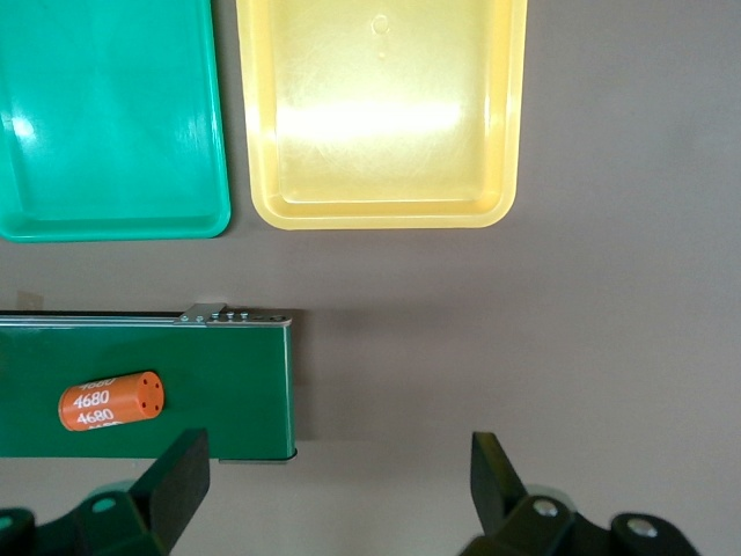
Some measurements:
Going by the hand-eye camera, the hand must shift toward the yellow tray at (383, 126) up.
Centering the tool tip on the yellow tray calls for a sideways translation of 2.4 centimetres to the right.
